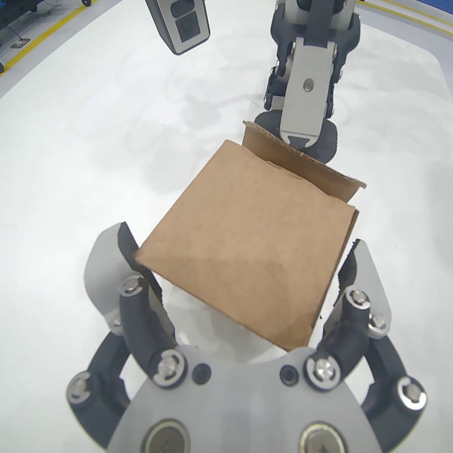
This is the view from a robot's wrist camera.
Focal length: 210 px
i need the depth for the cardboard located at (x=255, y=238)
Approximately 9.9 centimeters.
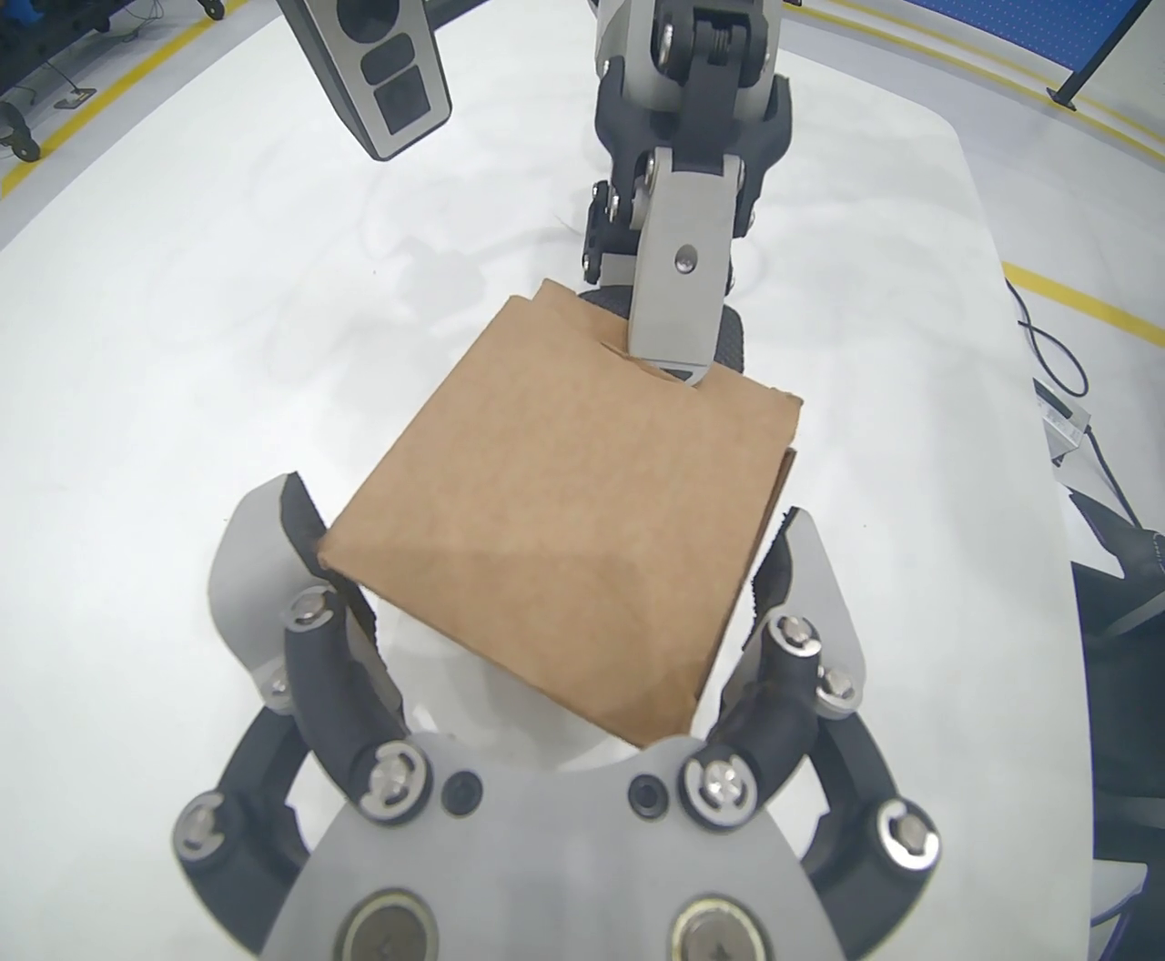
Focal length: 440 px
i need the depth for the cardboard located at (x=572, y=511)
Approximately 9.9 centimeters.
